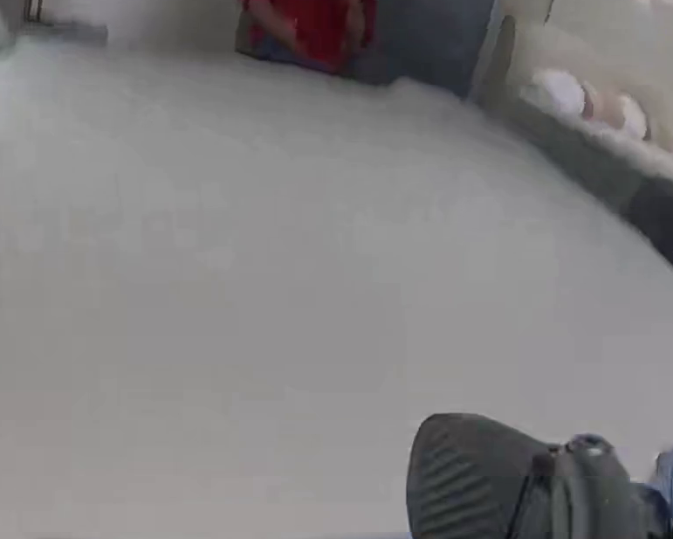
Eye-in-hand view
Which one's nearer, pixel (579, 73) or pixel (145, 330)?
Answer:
Pixel (145, 330).
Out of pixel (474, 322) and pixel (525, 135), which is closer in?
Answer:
Pixel (474, 322).
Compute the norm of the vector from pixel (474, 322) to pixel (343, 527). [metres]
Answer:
About 0.30 m.
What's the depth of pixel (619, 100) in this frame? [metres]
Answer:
About 2.84 m.
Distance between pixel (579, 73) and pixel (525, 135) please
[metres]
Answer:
About 0.75 m.
